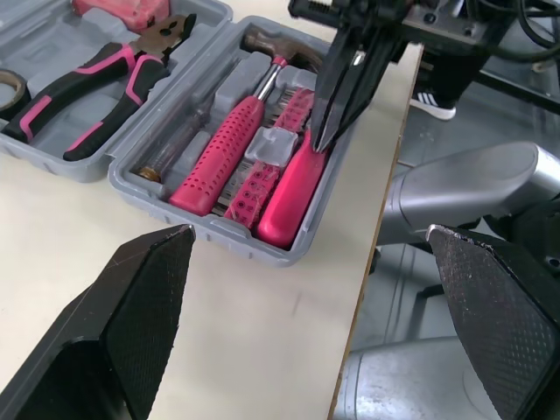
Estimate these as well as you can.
Q: I'm curious how wide the ribbed pink handle @ (197, 196) is. Give it in centimeters.
A: 2.2 cm
Q: Which sits in front relative to the camera, the ribbed pink handle @ (197, 196) or the tool case @ (45, 41)?
A: The ribbed pink handle
